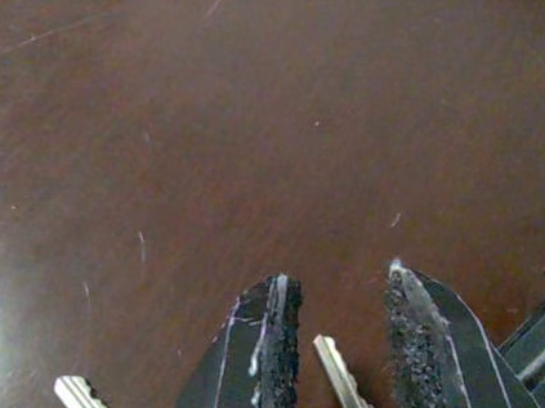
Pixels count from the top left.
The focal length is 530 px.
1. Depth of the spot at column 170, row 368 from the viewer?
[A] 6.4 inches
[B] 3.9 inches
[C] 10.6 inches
A
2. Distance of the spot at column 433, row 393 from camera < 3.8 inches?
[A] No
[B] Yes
B
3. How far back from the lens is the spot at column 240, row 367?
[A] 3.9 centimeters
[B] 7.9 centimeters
B
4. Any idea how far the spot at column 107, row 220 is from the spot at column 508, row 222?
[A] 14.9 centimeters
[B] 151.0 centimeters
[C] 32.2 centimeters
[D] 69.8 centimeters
A
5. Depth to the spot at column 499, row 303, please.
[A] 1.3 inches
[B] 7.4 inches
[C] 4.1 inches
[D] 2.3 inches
B
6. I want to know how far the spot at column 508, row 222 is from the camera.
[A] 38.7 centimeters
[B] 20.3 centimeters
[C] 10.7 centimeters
B
